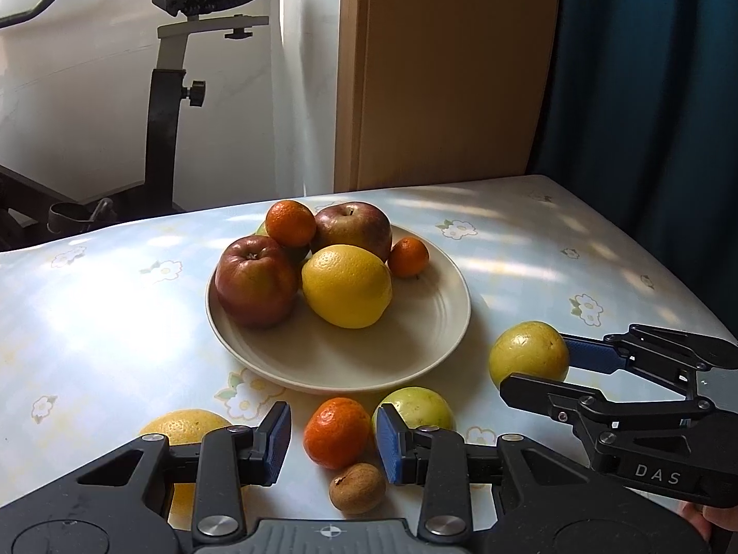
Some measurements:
the large yellow citrus at pixel (345, 283) measured width: 6.0 centimetres
more distant: the small brown fruit at pixel (357, 489) or the large yellow citrus at pixel (345, 283): the large yellow citrus
the large yellow citrus at pixel (345, 283) / the green fruit at pixel (532, 349) distance: 12.1 centimetres
